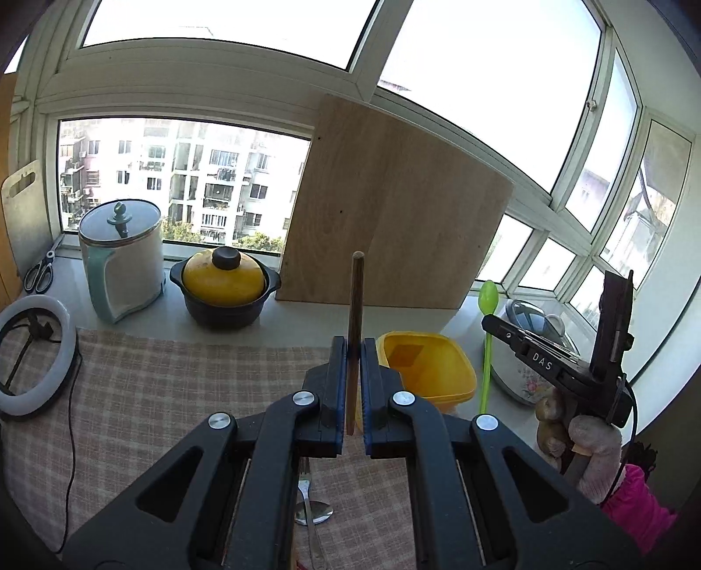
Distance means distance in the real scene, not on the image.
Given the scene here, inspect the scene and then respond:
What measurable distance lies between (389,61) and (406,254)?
0.445 m

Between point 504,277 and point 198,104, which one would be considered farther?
point 504,277

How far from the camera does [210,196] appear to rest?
0.508 metres

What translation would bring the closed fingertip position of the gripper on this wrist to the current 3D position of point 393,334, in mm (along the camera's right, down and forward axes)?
(57, 44, 229)

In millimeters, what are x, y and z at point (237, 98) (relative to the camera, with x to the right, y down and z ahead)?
(-192, -301, 354)

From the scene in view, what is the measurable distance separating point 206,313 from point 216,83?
0.387m

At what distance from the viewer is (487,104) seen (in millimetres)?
558

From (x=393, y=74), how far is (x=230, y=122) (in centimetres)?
35.7

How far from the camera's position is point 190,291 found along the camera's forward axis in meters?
0.374

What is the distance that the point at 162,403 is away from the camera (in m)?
0.273

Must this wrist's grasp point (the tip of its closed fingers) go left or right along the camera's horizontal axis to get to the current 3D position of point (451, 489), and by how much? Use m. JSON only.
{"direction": "right", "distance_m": 0.023}

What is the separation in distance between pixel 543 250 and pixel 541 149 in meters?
0.540

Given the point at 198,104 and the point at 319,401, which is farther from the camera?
the point at 198,104

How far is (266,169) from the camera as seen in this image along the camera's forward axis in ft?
1.691

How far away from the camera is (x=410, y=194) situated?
52.9 centimetres

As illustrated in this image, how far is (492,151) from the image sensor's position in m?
0.627

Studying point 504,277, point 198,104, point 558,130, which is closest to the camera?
point 198,104

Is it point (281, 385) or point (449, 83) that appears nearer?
point (281, 385)

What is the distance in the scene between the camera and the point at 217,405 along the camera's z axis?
31.2 centimetres

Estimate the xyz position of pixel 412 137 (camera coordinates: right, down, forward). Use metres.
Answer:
(0.119, -0.269, 0.467)

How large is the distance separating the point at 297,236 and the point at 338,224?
0.267 feet

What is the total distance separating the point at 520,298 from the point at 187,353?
4.127ft

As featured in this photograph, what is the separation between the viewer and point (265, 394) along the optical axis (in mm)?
360

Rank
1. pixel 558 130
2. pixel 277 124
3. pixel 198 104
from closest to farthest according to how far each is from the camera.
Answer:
pixel 198 104 < pixel 277 124 < pixel 558 130

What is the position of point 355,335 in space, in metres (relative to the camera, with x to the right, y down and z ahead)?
(0.002, 0.026, 0.117)

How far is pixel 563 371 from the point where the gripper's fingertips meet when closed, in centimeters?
16.0

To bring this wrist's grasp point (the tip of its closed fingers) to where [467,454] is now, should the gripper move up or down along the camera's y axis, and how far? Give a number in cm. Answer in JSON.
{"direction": "down", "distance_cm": 1.8}
